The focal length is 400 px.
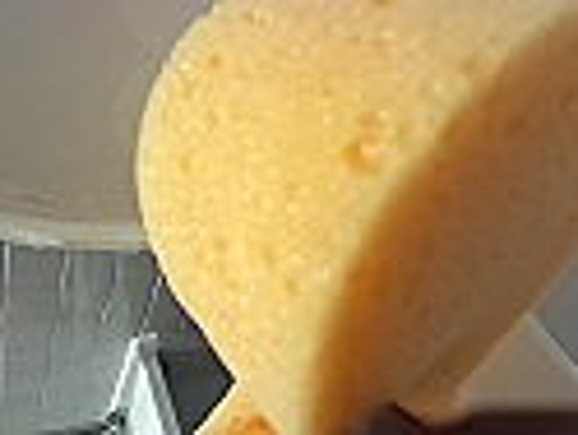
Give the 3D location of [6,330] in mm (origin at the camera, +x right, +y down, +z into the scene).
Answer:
(-521, 210, 702)

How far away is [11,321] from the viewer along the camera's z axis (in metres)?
0.695

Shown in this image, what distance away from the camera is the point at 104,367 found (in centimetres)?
84.3

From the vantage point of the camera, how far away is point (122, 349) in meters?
0.848

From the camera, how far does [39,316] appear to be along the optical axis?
0.715m

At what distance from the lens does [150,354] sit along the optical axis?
843mm

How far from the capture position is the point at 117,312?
78.2cm

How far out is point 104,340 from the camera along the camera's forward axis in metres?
0.814

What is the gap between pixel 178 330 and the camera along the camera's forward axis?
87.0 centimetres

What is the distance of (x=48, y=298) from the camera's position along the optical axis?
696 millimetres

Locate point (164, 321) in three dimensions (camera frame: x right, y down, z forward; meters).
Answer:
(-0.269, 0.224, 0.847)
